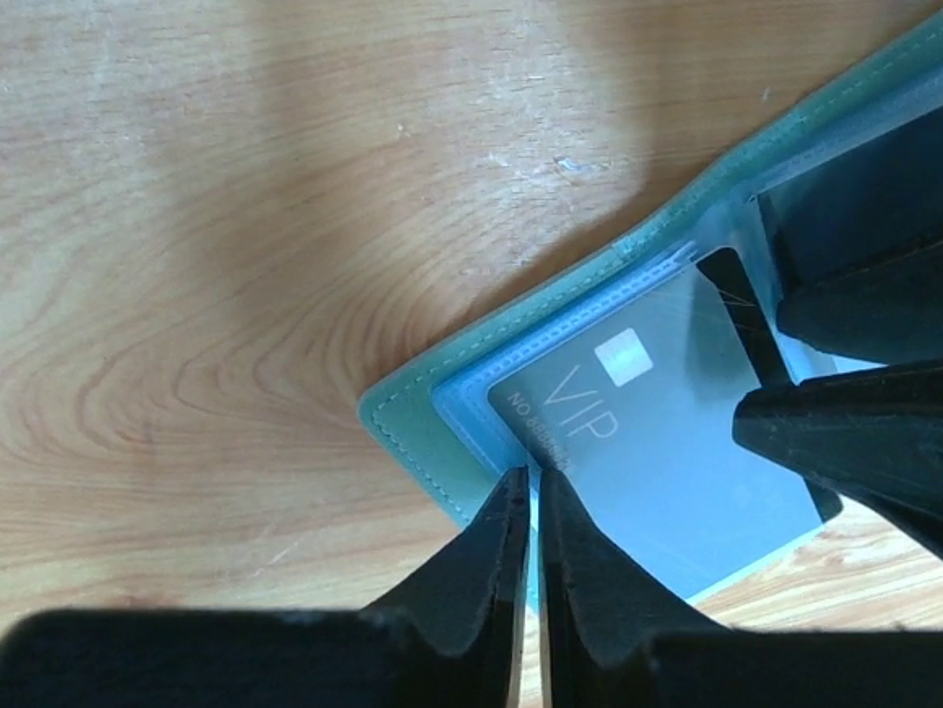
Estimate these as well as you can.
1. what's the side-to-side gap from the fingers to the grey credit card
0.018 m right or so.
